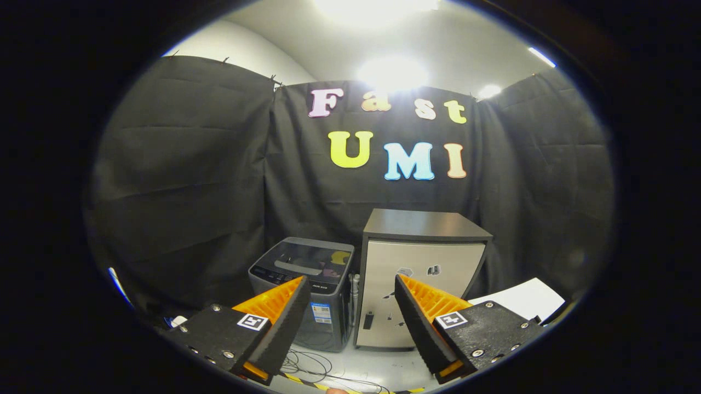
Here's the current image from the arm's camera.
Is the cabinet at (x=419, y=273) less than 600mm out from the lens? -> Yes
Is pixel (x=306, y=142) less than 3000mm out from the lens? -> Yes
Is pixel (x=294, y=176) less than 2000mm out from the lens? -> Yes
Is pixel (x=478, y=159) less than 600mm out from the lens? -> No
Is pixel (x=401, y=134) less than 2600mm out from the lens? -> Yes
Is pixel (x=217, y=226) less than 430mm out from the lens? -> No
